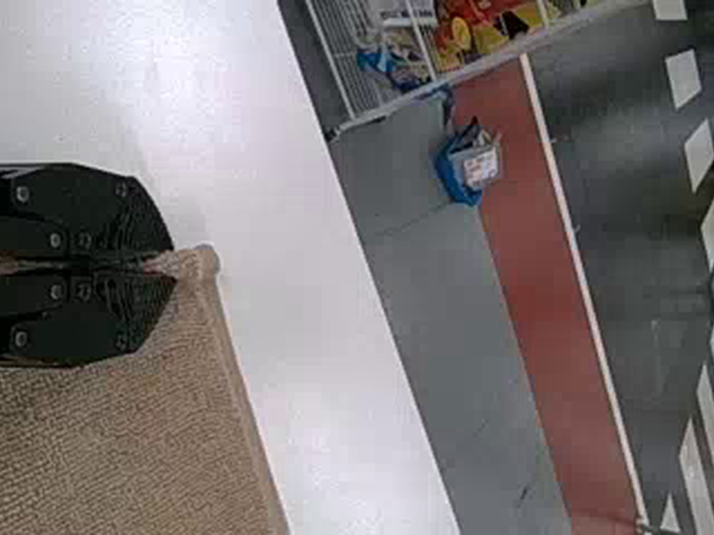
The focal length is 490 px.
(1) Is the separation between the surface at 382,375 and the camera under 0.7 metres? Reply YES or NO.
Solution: YES
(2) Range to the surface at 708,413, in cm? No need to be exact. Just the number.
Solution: 456
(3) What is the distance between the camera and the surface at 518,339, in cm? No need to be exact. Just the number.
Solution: 217
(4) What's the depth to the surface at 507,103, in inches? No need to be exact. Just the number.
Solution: 94
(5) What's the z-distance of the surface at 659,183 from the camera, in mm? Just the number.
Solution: 4368
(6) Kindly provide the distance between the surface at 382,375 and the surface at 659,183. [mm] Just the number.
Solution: 4922
